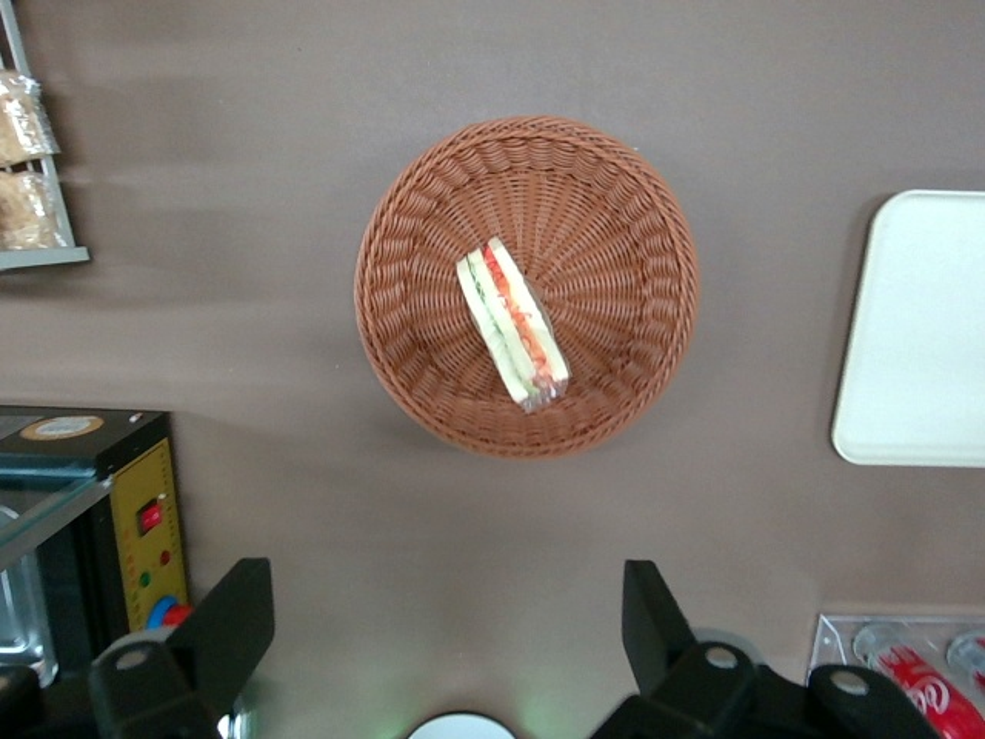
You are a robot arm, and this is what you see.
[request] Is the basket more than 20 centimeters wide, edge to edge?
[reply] Yes.
